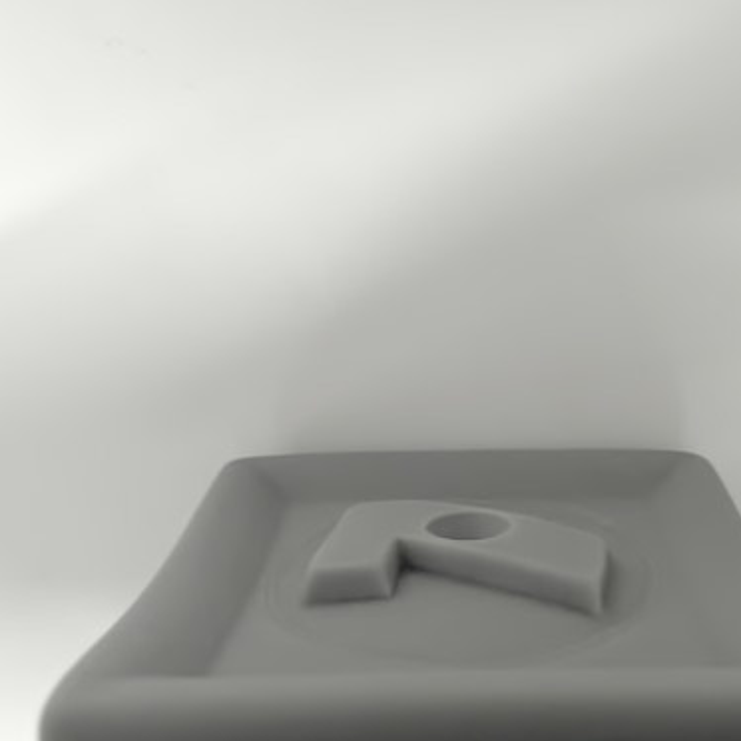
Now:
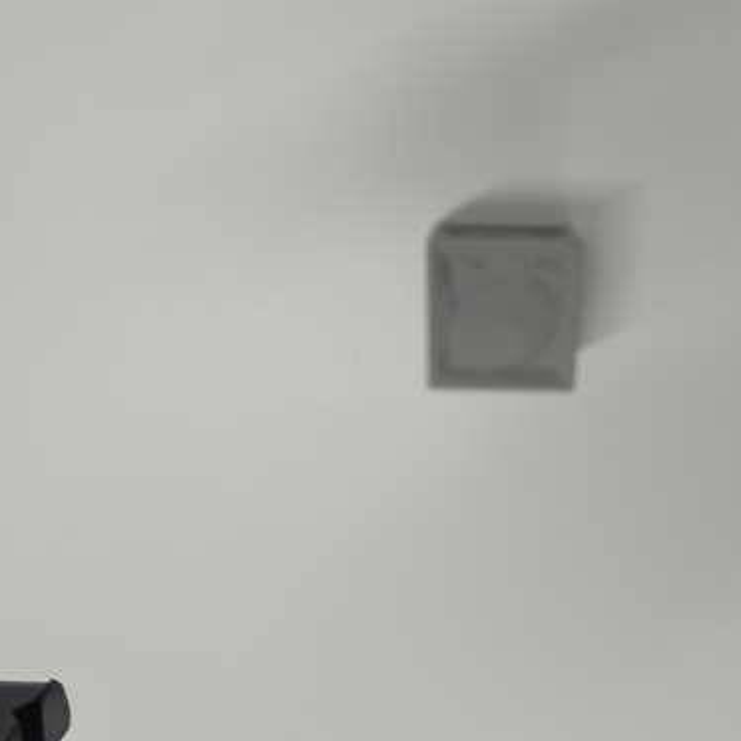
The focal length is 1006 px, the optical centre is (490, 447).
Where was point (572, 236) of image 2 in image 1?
[695, 472]
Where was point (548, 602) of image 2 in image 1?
out of view
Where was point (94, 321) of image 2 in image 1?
out of view
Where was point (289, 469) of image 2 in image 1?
out of view
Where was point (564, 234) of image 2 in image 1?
[668, 466]
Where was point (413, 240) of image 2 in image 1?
[159, 484]
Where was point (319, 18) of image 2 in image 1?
out of view
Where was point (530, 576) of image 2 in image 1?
out of view
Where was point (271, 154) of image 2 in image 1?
out of view
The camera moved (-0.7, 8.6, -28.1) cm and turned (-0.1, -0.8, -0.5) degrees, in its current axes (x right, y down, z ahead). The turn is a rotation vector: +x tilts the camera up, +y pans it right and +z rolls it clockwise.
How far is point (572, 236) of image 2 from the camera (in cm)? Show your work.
Same point in image 1: (695, 472)
Lens distortion: small
With the camera's turn undone = (695, 472) rotated by (0.1, 0.8, 0.5) degrees = (709, 472)
Shift in y = 472 - 236 = 236 px
Pixels from centre = 472 - 447 = 25 px
Depth = (focal length × move down - pixels from centre × move ahead) / shift = (1006 × 8.6 - 25 × (-28.1)) / 236 = (8651.6 - (-702.5)) / 236 = 9354.1 / 236 = 39.6 cm
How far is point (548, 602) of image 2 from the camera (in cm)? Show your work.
Same point in image 1: out of view, so can't triangulate
Estimated depth ≈ 44.7 cm
